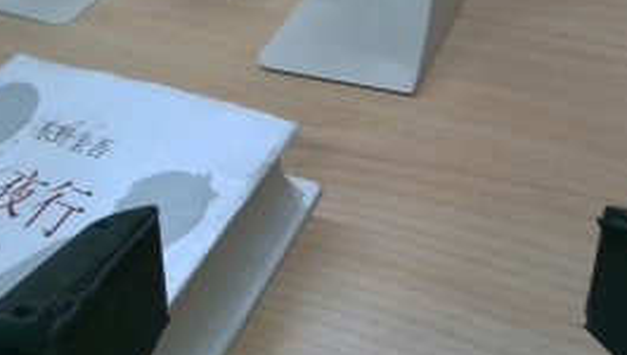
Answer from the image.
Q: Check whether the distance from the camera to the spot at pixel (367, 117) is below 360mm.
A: Yes
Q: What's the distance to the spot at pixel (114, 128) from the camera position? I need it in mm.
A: The spot at pixel (114, 128) sits about 180mm away.
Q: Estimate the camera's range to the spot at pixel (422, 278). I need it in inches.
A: It's about 7in away.
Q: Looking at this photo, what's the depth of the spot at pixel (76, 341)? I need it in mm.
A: Close to 64mm.
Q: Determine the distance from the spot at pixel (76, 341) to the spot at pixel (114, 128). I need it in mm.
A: roughly 128mm
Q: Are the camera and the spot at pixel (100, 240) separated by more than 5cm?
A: Yes
